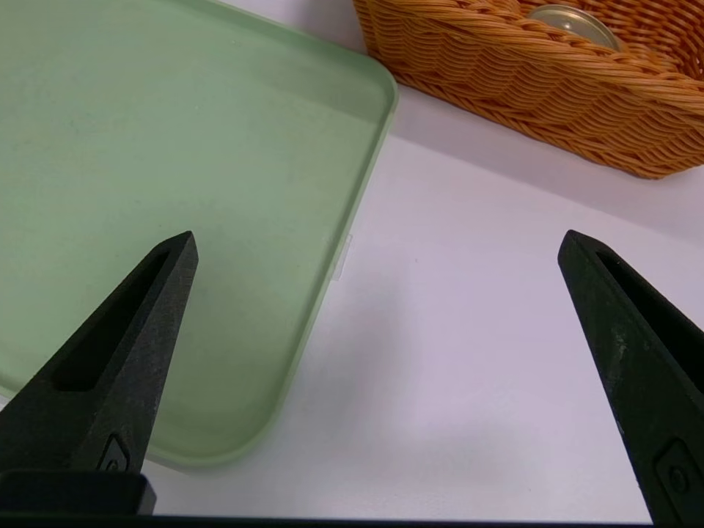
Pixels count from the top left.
Given the point at x=119, y=430 and the point at x=482, y=288, the farther one from the lens is the point at x=482, y=288.
The distance separating the point at x=482, y=288 and the point at x=105, y=188 is roughly 21.6 cm.
The camera sees the point at x=490, y=232 at a depth of 28.9 cm.
The depth at the point at x=96, y=359 is 7.9 cm.
In terms of distance to the camera, between the point at x=654, y=30 and the point at x=665, y=176 the larger belongs to the point at x=654, y=30.
The actual distance between the point at x=96, y=359 and the point at x=119, y=430 is close to 1.3 cm.
The point at x=105, y=188 has a depth from the camera of 25.6 cm.
